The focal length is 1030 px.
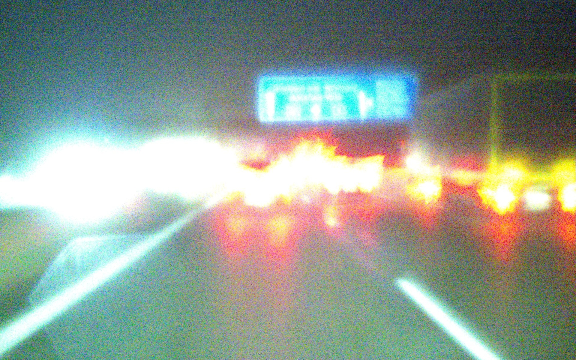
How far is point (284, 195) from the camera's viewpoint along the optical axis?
93.1 feet

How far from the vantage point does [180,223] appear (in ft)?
82.4

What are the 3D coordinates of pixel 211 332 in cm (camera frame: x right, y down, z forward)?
(-66, 138, 916)

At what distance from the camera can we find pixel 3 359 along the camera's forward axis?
26.4 ft

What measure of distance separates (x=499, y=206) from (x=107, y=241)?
36.4 ft

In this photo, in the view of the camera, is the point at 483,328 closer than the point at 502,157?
Yes

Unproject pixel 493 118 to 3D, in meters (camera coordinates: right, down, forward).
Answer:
(5.24, -1.46, 25.90)

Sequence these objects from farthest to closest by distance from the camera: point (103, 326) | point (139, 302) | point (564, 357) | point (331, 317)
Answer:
1. point (139, 302)
2. point (331, 317)
3. point (103, 326)
4. point (564, 357)

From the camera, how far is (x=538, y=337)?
9088 mm

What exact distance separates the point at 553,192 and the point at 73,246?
14.3 m

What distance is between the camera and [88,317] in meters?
10.0

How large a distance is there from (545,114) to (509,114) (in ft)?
2.91

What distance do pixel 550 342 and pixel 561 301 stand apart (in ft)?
10.0

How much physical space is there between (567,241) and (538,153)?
2310 millimetres

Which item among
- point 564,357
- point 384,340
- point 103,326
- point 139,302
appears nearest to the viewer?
point 564,357

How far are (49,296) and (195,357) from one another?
3568 mm

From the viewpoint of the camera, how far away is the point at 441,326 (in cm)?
988

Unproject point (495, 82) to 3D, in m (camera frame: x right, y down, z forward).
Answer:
(5.28, -2.34, 25.87)

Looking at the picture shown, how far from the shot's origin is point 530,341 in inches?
353

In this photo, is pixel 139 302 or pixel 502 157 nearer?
pixel 139 302

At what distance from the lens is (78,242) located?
16469 millimetres

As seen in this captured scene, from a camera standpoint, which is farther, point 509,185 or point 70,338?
point 509,185

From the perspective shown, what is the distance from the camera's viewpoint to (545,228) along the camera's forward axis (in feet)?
84.7
